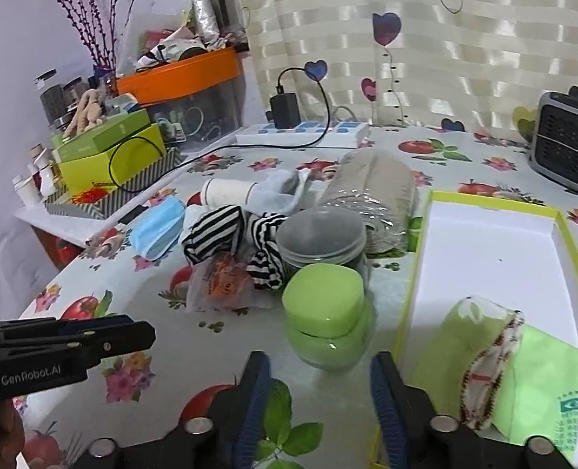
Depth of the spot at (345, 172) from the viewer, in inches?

Depth: 13.2 inches.

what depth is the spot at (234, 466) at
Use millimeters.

It's roughly 63 millimeters from the lens.

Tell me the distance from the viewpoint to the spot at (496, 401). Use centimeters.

Depth: 14.2 centimeters.

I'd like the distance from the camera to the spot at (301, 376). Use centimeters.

I'd estimate 22.0 centimeters.

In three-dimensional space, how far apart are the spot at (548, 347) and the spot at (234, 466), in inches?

Around 8.9 inches, point to point.

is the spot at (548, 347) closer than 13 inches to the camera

Yes

